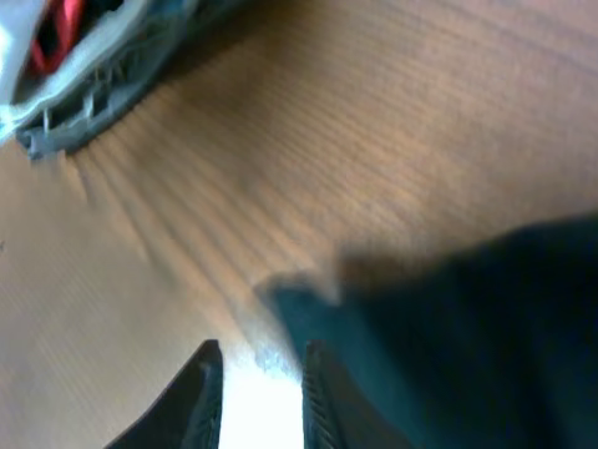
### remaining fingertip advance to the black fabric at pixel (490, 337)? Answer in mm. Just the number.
58

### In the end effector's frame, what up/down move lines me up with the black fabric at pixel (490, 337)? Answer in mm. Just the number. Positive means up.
-39

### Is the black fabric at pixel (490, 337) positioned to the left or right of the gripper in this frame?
right

